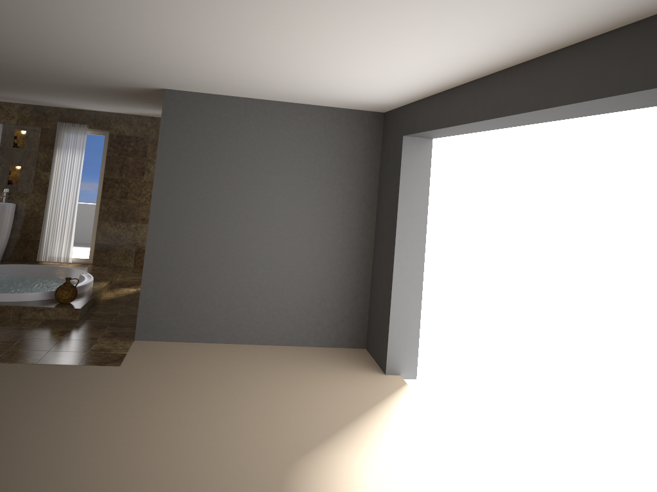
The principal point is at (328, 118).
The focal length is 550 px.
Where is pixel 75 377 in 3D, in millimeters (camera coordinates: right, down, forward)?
(-2001, 2051, 4385)

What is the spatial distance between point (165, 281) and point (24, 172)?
15.6 feet

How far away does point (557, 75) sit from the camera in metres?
2.83

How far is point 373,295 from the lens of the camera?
5717 millimetres

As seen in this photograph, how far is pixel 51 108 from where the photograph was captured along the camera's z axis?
9046mm

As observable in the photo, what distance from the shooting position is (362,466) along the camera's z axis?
11.2 feet

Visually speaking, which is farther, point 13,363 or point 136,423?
point 13,363

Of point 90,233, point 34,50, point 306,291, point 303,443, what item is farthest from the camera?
point 90,233

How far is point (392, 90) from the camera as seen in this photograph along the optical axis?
457 centimetres

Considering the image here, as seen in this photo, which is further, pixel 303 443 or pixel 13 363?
pixel 13 363

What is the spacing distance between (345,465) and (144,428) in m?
1.34

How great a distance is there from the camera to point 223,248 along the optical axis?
5.63m

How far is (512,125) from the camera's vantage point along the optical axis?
376 cm

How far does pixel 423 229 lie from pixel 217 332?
2314 mm

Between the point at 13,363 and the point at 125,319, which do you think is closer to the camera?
the point at 13,363

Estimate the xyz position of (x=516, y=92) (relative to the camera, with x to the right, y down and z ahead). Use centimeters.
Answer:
(110, -15, 323)

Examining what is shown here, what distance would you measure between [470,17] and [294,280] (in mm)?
4028

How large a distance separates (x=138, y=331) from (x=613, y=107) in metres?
4.76

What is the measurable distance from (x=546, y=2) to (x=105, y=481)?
3.30 meters

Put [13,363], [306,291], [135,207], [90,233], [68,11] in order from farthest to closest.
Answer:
[90,233] → [135,207] → [306,291] → [13,363] → [68,11]

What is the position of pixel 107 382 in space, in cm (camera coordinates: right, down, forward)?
(-173, 207, 434)

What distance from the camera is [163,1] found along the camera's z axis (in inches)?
103

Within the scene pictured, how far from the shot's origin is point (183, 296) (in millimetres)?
5524
